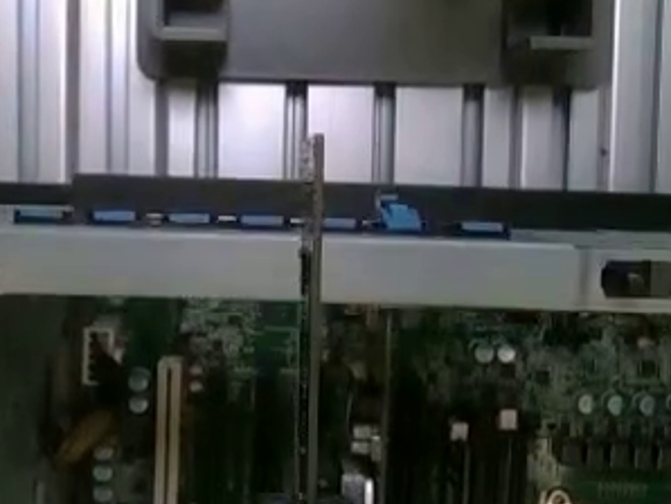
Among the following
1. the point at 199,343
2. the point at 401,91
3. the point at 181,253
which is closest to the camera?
the point at 181,253

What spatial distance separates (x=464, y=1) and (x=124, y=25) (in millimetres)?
148

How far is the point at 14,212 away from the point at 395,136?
0.169 m

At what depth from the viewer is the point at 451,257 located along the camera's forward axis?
229 millimetres

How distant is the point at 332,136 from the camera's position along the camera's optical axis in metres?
0.397

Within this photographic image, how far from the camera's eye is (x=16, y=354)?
0.897ft

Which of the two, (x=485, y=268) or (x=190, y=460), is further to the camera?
(x=190, y=460)

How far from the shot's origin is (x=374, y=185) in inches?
15.56

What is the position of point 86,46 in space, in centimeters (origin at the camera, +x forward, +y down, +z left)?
(37.9, -9.1, 10.9)

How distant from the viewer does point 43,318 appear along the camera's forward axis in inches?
12.15

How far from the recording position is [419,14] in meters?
0.390

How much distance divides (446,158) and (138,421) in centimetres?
17.8

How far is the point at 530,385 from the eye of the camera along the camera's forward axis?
1.288 feet

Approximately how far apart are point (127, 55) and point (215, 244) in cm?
19.2

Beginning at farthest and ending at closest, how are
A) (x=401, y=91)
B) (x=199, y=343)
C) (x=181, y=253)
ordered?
(x=401, y=91)
(x=199, y=343)
(x=181, y=253)

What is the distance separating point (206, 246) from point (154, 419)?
172mm

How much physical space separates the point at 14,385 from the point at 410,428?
0.587ft

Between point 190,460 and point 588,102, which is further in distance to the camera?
point 588,102

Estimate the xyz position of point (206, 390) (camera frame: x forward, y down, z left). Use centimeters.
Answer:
(37.4, 5.9, 5.5)

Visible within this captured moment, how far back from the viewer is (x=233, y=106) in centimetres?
39.1

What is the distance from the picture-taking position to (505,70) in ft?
1.302

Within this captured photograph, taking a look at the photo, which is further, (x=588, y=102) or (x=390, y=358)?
(x=588, y=102)

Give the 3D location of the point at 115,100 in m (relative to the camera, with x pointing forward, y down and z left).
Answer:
(0.383, -0.067, 0.097)
